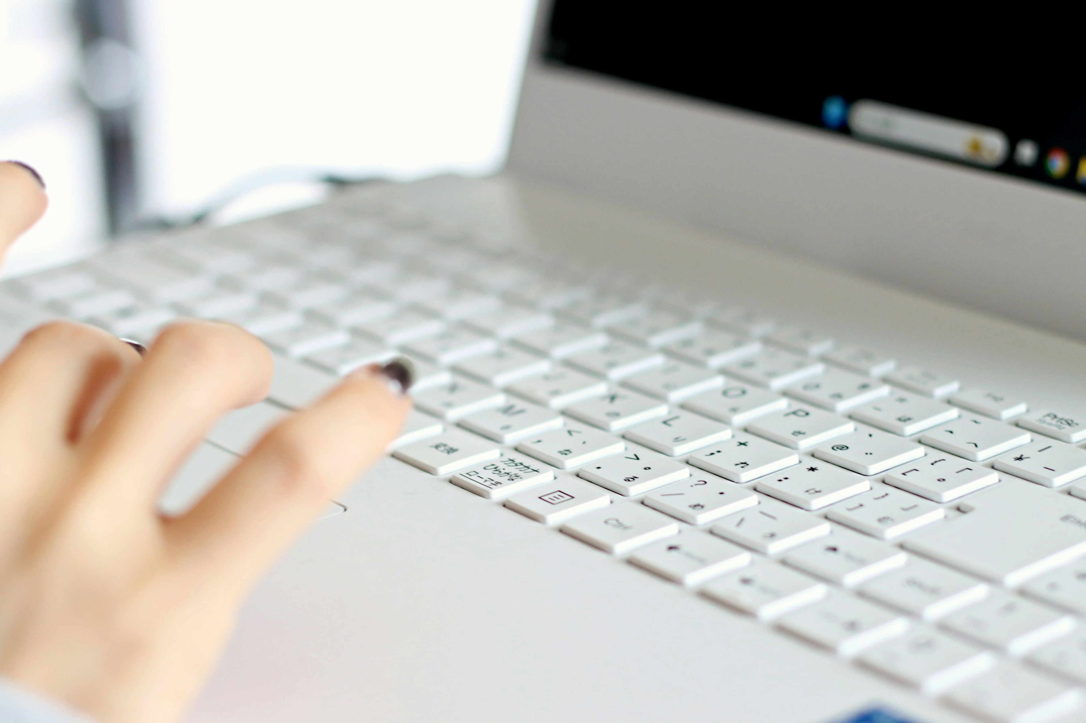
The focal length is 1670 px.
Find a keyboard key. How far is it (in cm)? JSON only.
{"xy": [929, 660], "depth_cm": 24.5}
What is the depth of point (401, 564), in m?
0.278
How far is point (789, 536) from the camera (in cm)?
27.8
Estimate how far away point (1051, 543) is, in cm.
27.6
